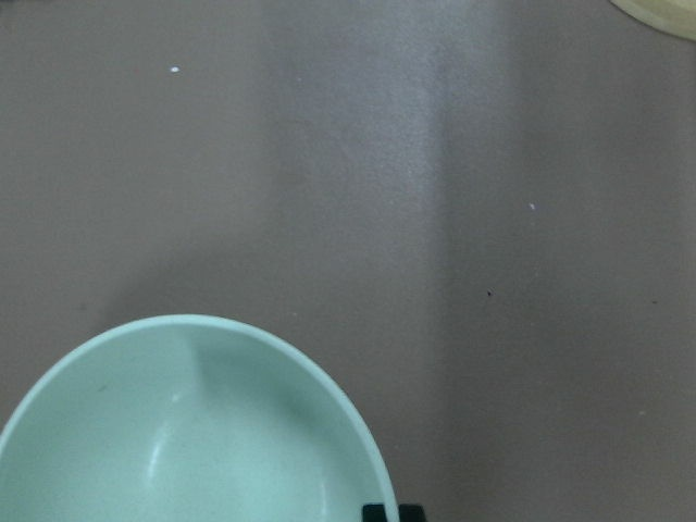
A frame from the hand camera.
The point at column 45, row 230 appears at a camera distance of 23.9 centimetres.
The camera is separated from the point at column 263, row 345 by 18.8 centimetres.
The distance between the lens and the point at column 611, row 322 is 21.5 centimetres.
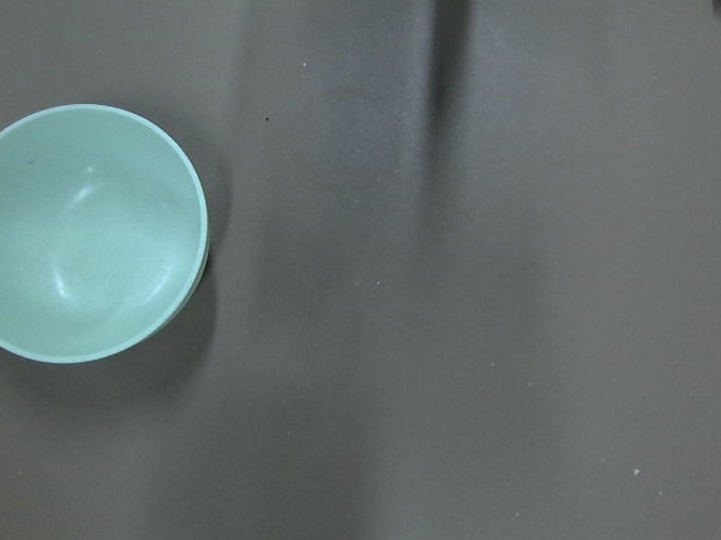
The point at column 509, row 134 appears at a camera distance of 36.6 centimetres.
The camera is separated from the point at column 517, row 427 by 33.4 centimetres.
The distance between the lens and the point at column 463, row 44 is 37.7 centimetres.
